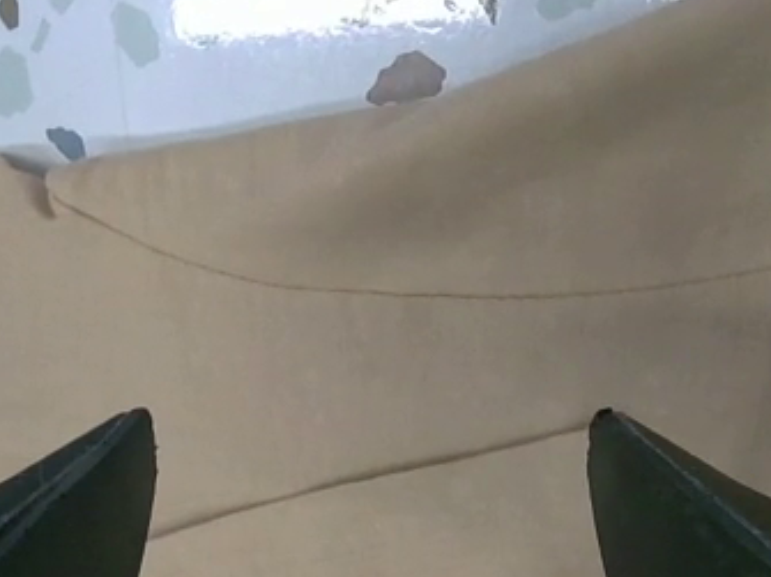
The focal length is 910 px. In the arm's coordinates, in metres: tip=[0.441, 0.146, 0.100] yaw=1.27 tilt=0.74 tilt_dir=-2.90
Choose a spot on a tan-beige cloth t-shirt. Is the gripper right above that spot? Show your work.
Tan-beige cloth t-shirt: at (371, 313)
Where the gripper would land: (520, 313)
Gap right in the picture ≈ -0.041 m
Gap up in the picture ≈ -0.004 m
Picture right, in the arm's axes = (cos(yaw), sin(yaw)) = (cos(1.27), sin(1.27)) = (0.296, 0.955)
Picture up, in the arm's axes = (-sin(yaw), cos(yaw)) = (-0.955, 0.296)
Move = gap right × picture right + gap up × picture up = -0.041 × (0.296, 0.955) + (-0.004) × (-0.955, 0.296) = (-0.008, -0.040) m
New position = tip + move = (0.441, 0.146) + (-0.008, -0.040) = (0.433, 0.106) m
Distance to move = √((-0.008)² + (-0.040)²) = 0.041 m
Lined up (within 0.02 m)? 0.041 ≥ 0.02, so no
